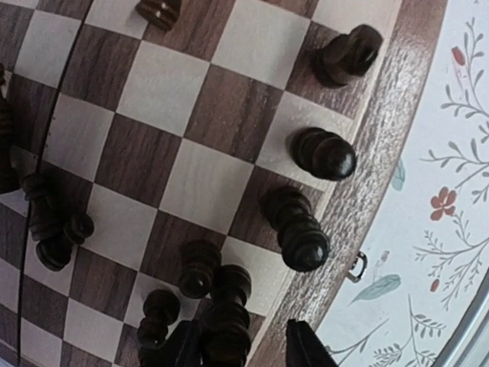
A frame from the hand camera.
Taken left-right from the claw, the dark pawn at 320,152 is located 21 mm to the right.
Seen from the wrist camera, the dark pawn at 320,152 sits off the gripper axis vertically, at 53 mm up.
